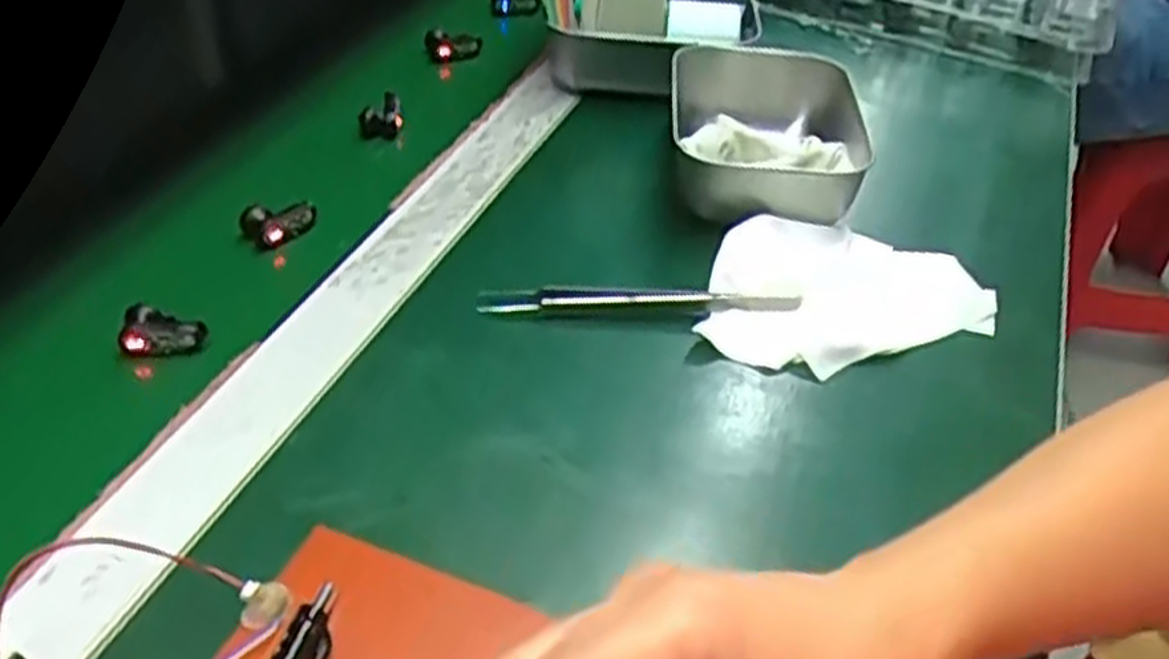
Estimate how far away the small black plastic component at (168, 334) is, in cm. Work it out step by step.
Edge pixels: (122, 322), (202, 347)
Real span: about 3.6 cm
Apparent span = sqrt((202 - 122)^2 + (347 - 322)^2) = 84 px
Focal length: about 1030 px
Distance = focal length * real span / apparent span = 1030 * 3.6 / 84 = 44.1 cm
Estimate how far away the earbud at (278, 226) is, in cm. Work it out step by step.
Edge pixels: (239, 227), (315, 222)
Real span: about 3.8 cm
Apparent span = sqrt((315 - 239)^2 + (227 - 222)^2) = 76 px
Distance = focal length * real span / apparent span = 1030 * 3.8 / 76 = 51.5 cm
